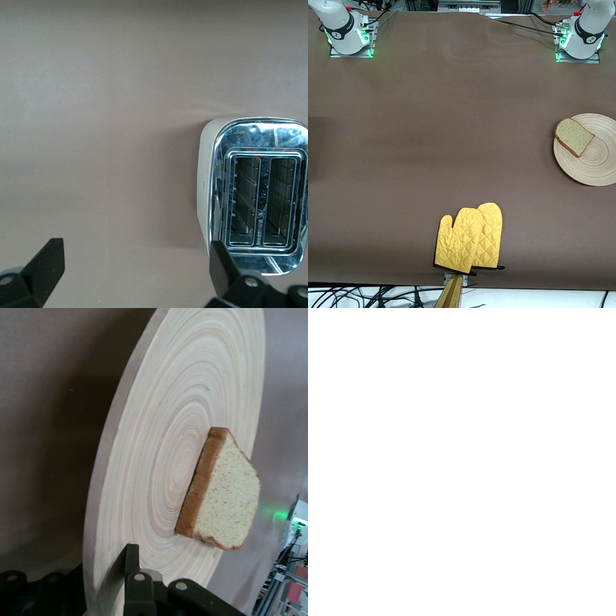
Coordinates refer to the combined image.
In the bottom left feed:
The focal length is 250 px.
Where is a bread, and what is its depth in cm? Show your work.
Position in the image: (223, 491)
Endpoints: (206, 543), (240, 449)
Span in the image = √((240 − 206)² + (543 − 449)²) = 100 px
Real span ≈ 9.9 cm
Distance from the camera = focal length × real span / span in the image = 250 × 9.9 / 100 = 24.8 cm
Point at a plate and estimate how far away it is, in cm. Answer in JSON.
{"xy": [181, 436], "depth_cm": 19.9}
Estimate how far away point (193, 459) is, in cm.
22.5
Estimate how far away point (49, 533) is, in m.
0.158
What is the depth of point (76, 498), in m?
0.169
